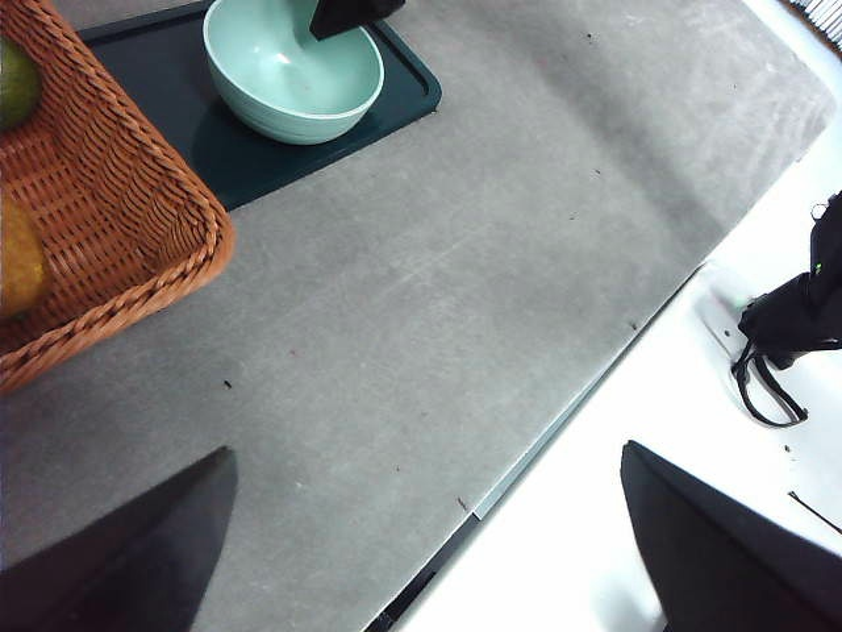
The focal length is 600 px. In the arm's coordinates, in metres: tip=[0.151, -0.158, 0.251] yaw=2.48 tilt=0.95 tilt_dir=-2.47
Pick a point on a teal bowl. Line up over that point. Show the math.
Teal bowl: at (299, 88)
Spot straight below the gripper: (291, 598)
Error right in the picture ≈ -0.040 m
Error up in the picture ≈ 0.353 m
Picture right, in the arm's axes = (cos(yaw), sin(yaw)) = (cos(2.48), sin(2.48)) = (-0.789, 0.614)
Picture up, in the arm's axes = (-sin(yaw), cos(yaw)) = (-0.614, -0.789)
Move = error right × picture right + error up × picture up = -0.040 × (-0.789, 0.614) + 0.353 × (-0.614, -0.789) = (-0.185, -0.303) m
New position = tip + move = (0.151, -0.158) + (-0.185, -0.303) = (-0.034, -0.461) m
Distance to move = √((-0.185)² + (-0.303)²) = 0.355 m
Lined up before moving (within 0.02 m)? 0.355 ≥ 0.02, so no
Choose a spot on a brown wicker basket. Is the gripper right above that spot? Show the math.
Brown wicker basket: at (136, 233)
Spot straight below the gripper: (291, 598)
Error right in the picture ≈ -0.116 m
Error up in the picture ≈ 0.186 m
Picture right, in the arm's axes = (cos(yaw), sin(yaw)) = (cos(2.48), sin(2.48)) = (-0.789, 0.614)
Picture up, in the arm's axes = (-sin(yaw), cos(yaw)) = (-0.614, -0.789)
Move = error right × picture right + error up × picture up = -0.116 × (-0.789, 0.614) + 0.186 × (-0.614, -0.789) = (-0.023, -0.218) m
New position = tip + move = (0.151, -0.158) + (-0.023, -0.218) = (0.128, -0.376) m
Distance to move = √((-0.023)² + (-0.218)²) = 0.219 m
Lined up (within 0.02 m)? 0.219 ≥ 0.02, so no
